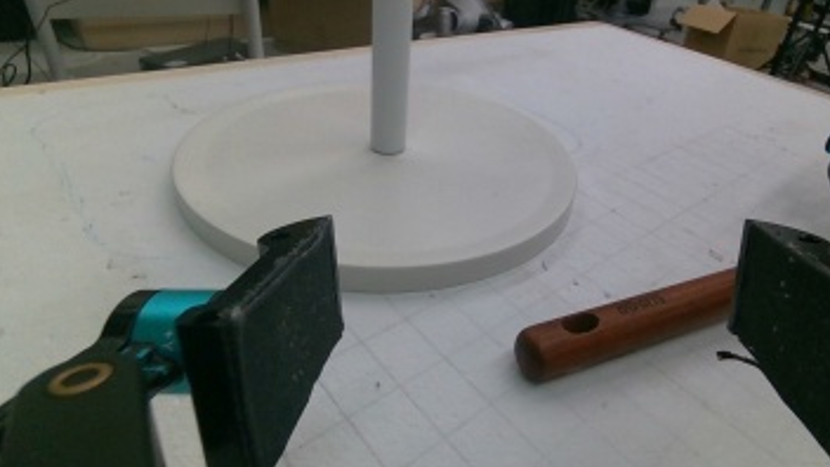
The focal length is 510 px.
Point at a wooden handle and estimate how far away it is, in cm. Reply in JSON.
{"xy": [590, 336], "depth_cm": 17.8}
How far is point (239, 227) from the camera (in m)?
0.211
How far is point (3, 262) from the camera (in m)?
0.194
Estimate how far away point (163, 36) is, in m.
2.080
